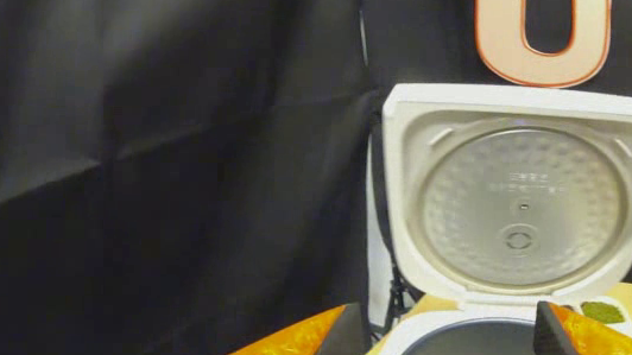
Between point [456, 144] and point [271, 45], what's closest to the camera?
point [456, 144]
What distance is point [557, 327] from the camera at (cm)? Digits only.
10.2
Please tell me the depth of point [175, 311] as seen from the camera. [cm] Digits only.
65.2
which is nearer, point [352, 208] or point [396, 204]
point [396, 204]
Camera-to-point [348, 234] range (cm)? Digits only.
103.2
